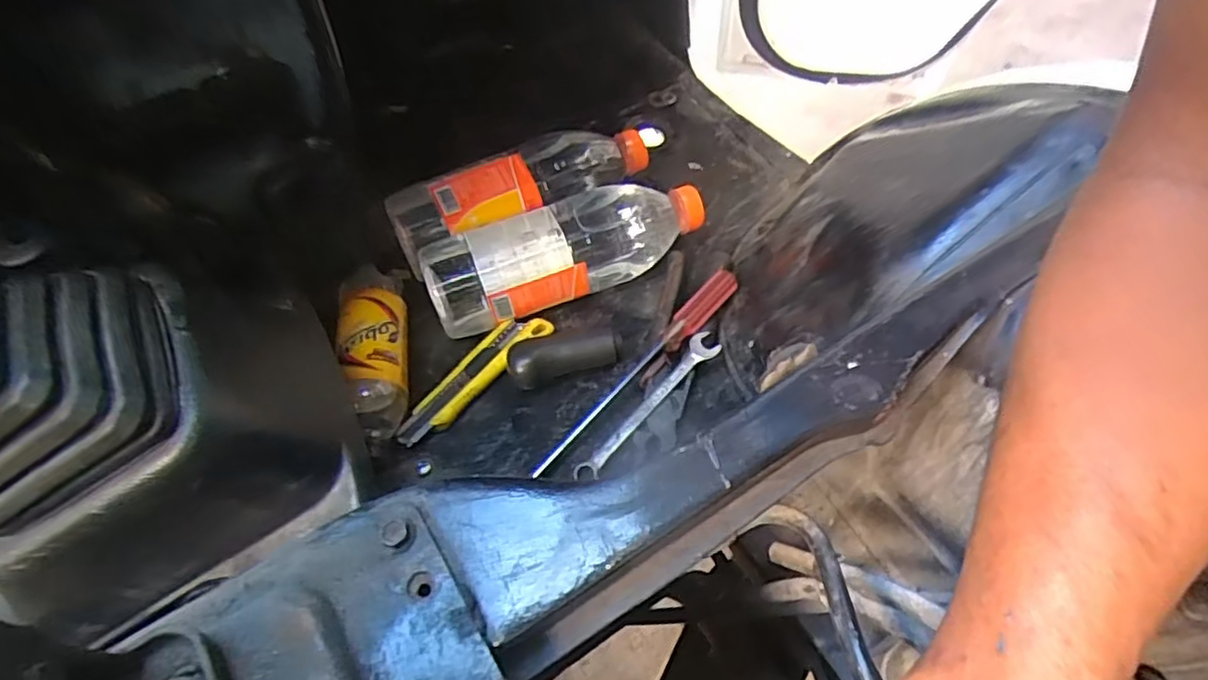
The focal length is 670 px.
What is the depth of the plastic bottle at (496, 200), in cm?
63.8
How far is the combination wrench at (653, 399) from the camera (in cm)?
51.6
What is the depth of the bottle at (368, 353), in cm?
55.9
